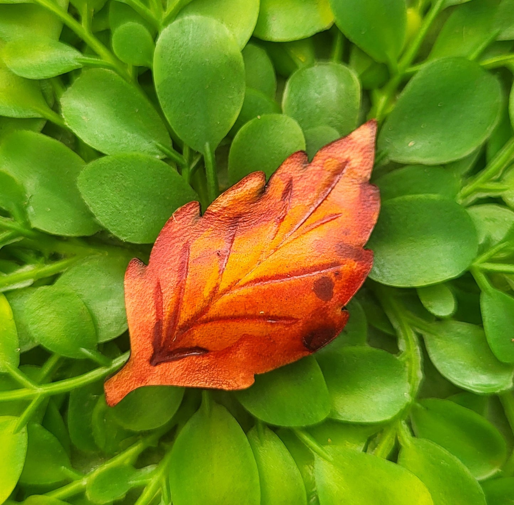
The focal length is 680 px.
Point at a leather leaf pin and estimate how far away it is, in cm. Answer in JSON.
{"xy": [253, 273], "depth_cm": 12.1}
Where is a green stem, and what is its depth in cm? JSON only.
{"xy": [211, 173], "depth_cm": 12.8}
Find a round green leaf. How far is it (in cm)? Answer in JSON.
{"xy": [199, 79], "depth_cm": 12.6}
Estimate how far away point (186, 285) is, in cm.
12.2
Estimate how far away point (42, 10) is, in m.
0.134
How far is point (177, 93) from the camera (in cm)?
12.6
